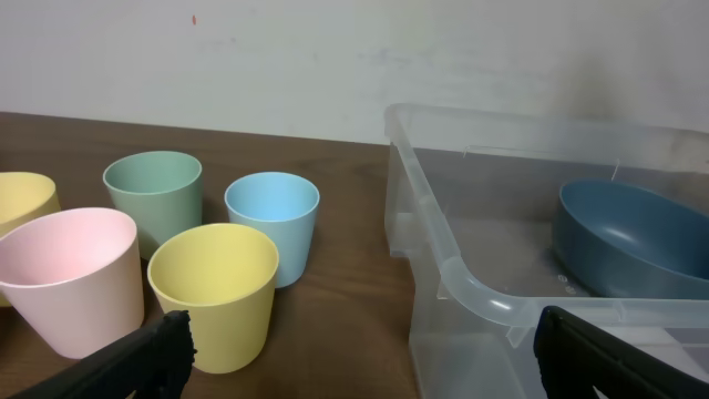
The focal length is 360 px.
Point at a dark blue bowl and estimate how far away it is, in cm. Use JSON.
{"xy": [628, 236], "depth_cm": 41.1}
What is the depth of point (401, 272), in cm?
36.2
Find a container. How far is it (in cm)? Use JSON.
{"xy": [483, 165], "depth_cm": 40.7}
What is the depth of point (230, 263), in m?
0.27
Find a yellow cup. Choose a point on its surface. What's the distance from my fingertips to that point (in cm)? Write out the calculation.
Where the fingertips would meet: pixel (353, 327), depth ~ 9.5 cm
Yellow cup: pixel (213, 266), depth ~ 26.7 cm
Forward = object depth - fingertip depth = 26.7 - 9.5 = 17.2 cm
Right of the fingertips ~ -10.6 cm
Down from the fingertips ~ 1.6 cm
Straight-line distance = sqrt(forward**2 + right**2 + down**2) = sqrt(17.2**2 + (-10.6)**2 + 1.6**2) = 20.3 cm
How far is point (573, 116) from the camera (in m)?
0.59
